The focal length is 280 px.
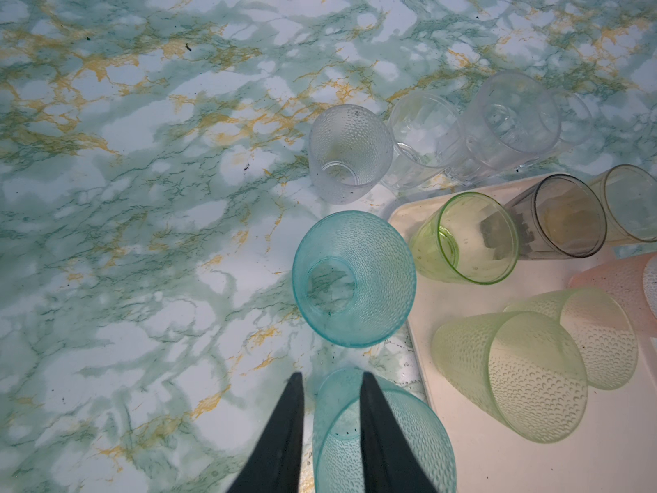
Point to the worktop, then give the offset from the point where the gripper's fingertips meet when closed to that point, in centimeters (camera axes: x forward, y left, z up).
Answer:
(90,256), offset (16.1, 22.1, 3.7)

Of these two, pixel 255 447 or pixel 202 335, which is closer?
pixel 255 447

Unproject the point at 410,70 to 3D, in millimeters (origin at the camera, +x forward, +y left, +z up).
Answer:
(348, -106, 216)

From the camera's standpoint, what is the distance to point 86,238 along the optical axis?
260mm

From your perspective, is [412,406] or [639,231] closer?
[412,406]

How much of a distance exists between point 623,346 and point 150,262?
0.420 metres

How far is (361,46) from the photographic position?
1.130 feet

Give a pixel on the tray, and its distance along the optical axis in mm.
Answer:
(559, 465), 283 mm

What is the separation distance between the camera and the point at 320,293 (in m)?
0.283

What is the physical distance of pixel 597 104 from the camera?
38.4 cm

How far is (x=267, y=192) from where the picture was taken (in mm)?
293

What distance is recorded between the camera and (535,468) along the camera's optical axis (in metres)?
0.279

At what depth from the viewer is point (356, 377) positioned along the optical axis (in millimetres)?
217

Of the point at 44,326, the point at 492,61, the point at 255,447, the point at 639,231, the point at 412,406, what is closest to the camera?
the point at 255,447

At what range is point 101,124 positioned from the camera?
280 mm

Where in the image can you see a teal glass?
(426,430)

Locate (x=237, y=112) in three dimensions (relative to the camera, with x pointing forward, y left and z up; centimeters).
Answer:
(30.4, 10.2, 14.3)

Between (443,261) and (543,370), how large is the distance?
0.112 m

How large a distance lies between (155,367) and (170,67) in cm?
29.4

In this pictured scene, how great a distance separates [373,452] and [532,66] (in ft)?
1.670
